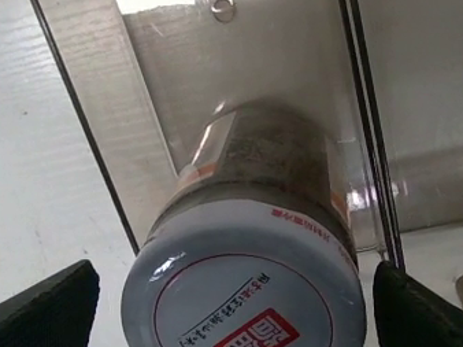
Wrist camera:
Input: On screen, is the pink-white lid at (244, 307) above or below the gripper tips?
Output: Below.
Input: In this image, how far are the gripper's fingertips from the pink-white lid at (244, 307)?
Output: About 0.9 inches.
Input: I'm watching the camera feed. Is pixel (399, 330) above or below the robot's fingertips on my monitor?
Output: Below.
